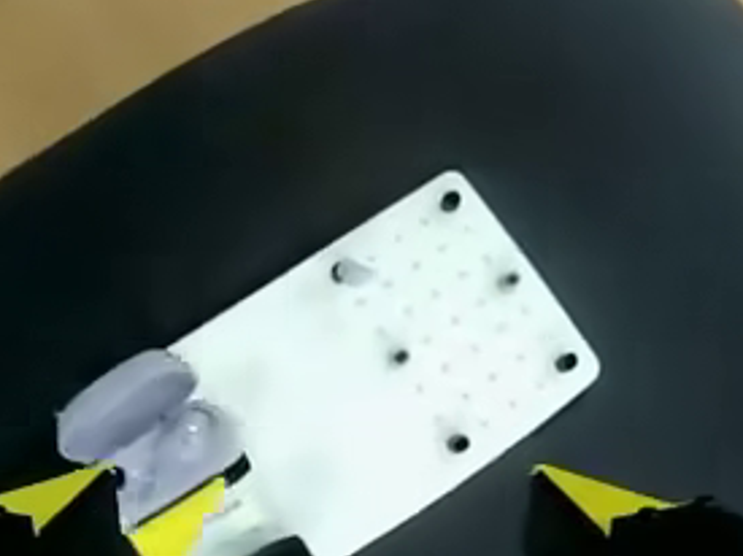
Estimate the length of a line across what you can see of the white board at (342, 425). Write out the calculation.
True span: about 16.0 cm
Edge pixels: (257, 292), (404, 521)
Span in pixels = sqrt((404 - 257)^2 + (521 - 292)^2) = 272 px
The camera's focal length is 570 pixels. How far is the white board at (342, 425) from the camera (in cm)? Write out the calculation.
Depth = focal length * true span / span in pixels = 570 * 16.0 / 272 = 33.5 cm
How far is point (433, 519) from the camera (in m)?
0.307
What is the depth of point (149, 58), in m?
1.295
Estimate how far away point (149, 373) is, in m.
0.157
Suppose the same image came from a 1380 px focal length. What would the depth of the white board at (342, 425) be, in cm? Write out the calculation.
Depth = focal length * true span / span in pixels = 1380 * 16.0 / 272 = 81.2 cm
